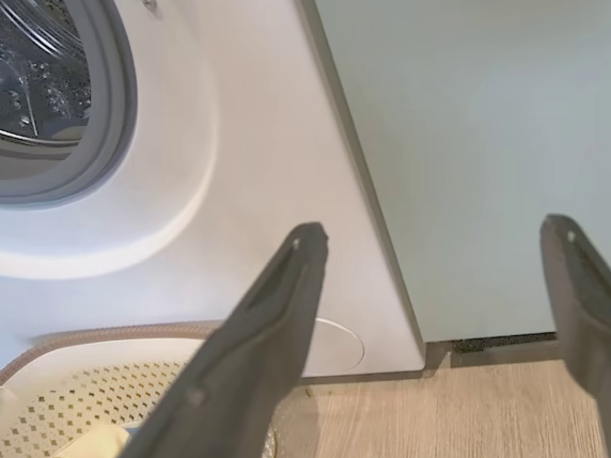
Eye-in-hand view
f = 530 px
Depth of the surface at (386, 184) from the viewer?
About 40.5cm
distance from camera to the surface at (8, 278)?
About 59.7cm
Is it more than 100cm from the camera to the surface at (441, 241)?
No
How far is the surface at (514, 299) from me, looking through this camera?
About 47.1cm
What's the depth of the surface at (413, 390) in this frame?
About 60.1cm
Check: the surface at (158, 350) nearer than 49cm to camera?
No
